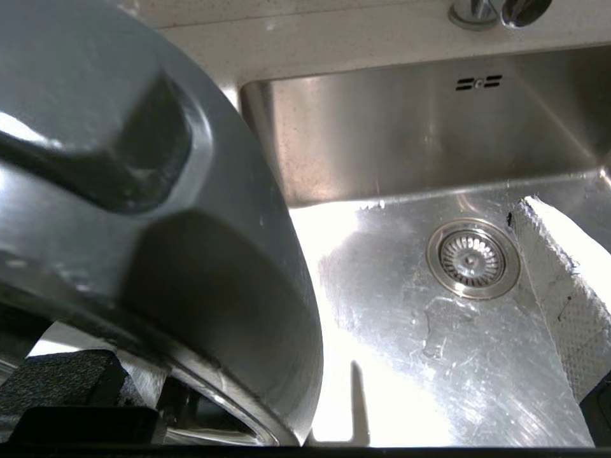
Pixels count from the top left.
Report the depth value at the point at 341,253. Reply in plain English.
From the lens, the point at 341,253 is about 51.6 cm away.

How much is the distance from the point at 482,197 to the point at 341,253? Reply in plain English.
The vector from the point at 482,197 to the point at 341,253 has a length of 20.9 cm.

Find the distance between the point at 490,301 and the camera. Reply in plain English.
The point at 490,301 sits 47.5 cm from the camera.

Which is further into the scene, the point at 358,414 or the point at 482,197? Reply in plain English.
Between the point at 358,414 and the point at 482,197, the one lying at greater depth is the point at 482,197.

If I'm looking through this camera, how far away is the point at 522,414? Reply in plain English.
From where the picture was taken, the point at 522,414 is about 41.2 cm away.

